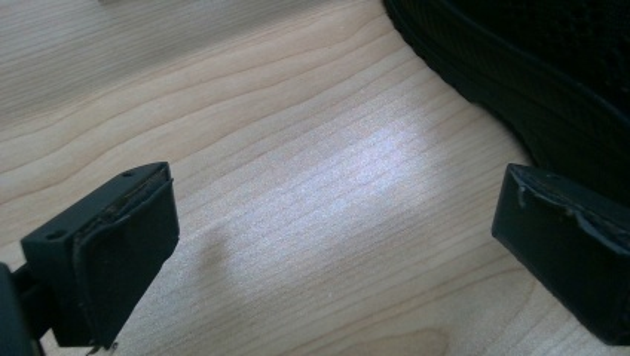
<question>Is the camera more than 40cm away from the spot at column 318, row 20? Return a boolean.</question>
<answer>false</answer>
<question>closer to camera: the spot at column 523, row 178 or the spot at column 480, row 165?</question>
<answer>The spot at column 523, row 178.</answer>
<question>The spot at column 80, row 162 to the spot at column 332, row 233, how far? A rough figure will do.</question>
<answer>Just about 10cm.</answer>
<question>How far is the spot at column 141, row 57 from the spot at column 318, row 20? A rough figure will do.</question>
<answer>About 9cm.</answer>
<question>What's the distance from my viewpoint to the spot at column 210, row 119? A rough figure will do.</question>
<answer>Roughly 13cm.</answer>
<question>distance the spot at column 523, row 178 and the spot at column 210, row 119
A rough figure will do.</question>
<answer>Somewhere around 11cm.</answer>
<question>quick q: the spot at column 141, row 57 farther from cam than the spot at column 80, row 162? Return a boolean.</question>
<answer>true</answer>
<question>Depth reading at the spot at column 332, row 233? A rough figure will do.</question>
<answer>The spot at column 332, row 233 sits about 12cm away.</answer>
